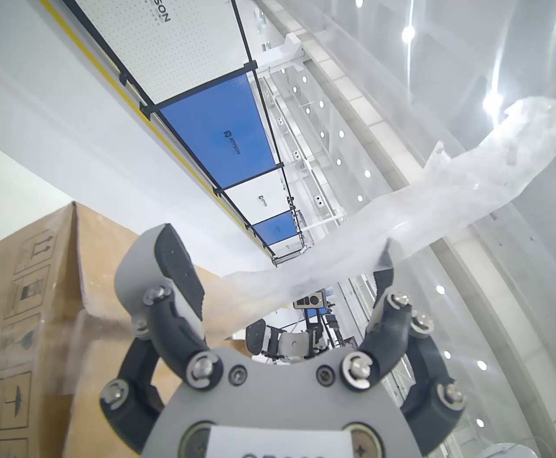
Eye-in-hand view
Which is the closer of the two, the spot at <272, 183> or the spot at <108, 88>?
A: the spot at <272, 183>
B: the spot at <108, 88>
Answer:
B: the spot at <108, 88>
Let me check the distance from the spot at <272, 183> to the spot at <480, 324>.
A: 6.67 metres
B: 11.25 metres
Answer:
A: 6.67 metres
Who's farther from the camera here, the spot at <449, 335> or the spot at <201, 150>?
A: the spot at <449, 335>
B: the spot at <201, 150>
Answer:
A: the spot at <449, 335>
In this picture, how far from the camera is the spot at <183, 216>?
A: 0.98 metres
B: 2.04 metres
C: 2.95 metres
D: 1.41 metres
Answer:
B: 2.04 metres
